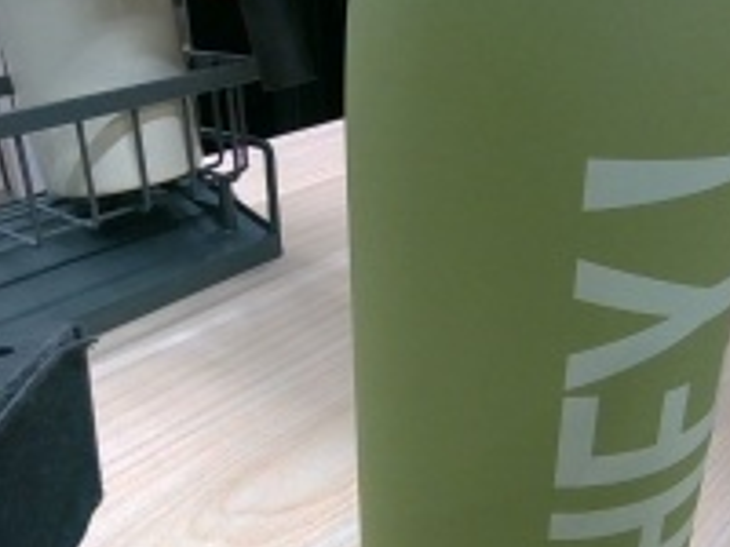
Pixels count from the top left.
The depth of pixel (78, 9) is 32.9 centimetres.
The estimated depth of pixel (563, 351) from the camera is 11.7 centimetres.
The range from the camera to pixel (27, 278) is 35.1 centimetres.
